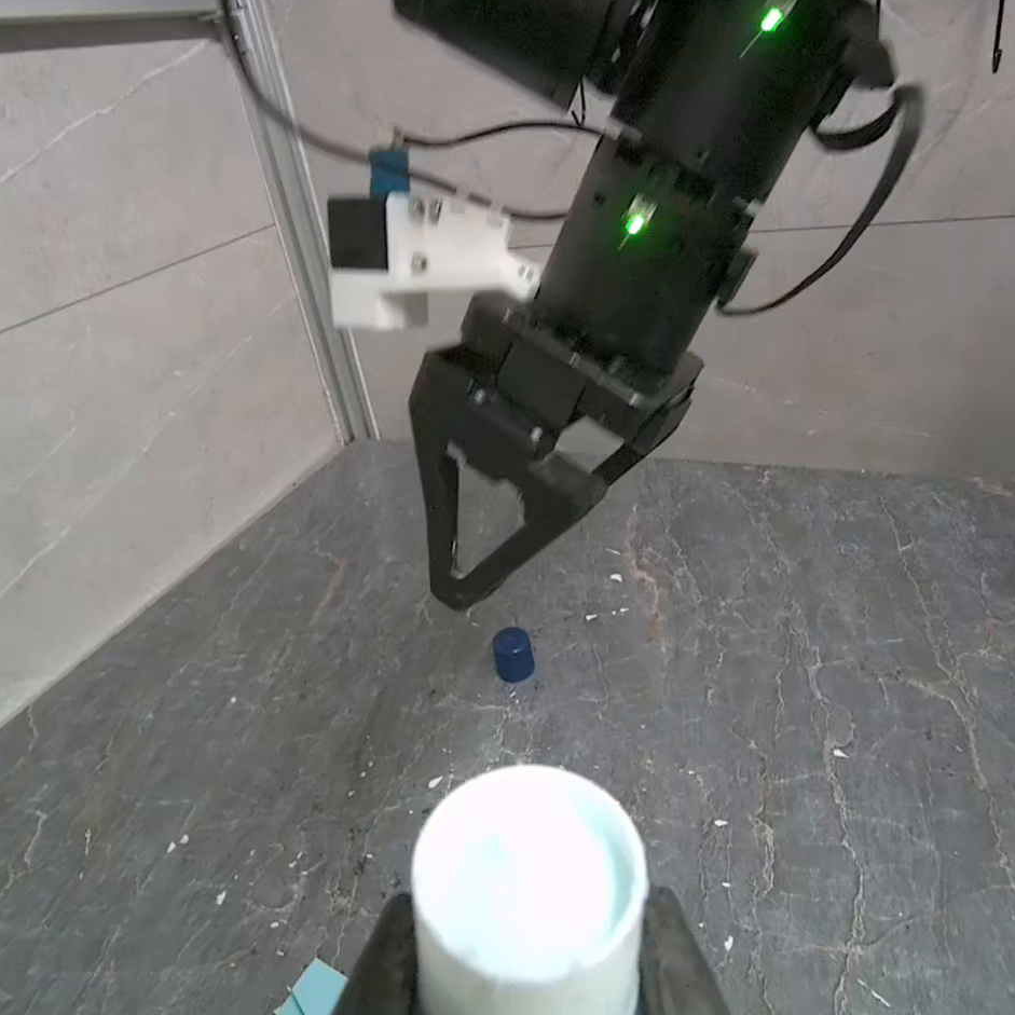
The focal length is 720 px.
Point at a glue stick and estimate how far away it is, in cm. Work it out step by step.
Location: (530, 869)
Opposite edges: (416, 989), (639, 989)
Apparent span = 639 − 416 = 223 px
Real span ≈ 2.1 cm
Depth = focal length × real span ÷ apparent span = 720 × 2.1 ÷ 223 = 6.8 cm
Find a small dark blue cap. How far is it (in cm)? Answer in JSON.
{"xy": [508, 644], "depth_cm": 47.5}
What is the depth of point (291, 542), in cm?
67.5
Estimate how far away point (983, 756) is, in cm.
38.0
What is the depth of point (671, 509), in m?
0.620
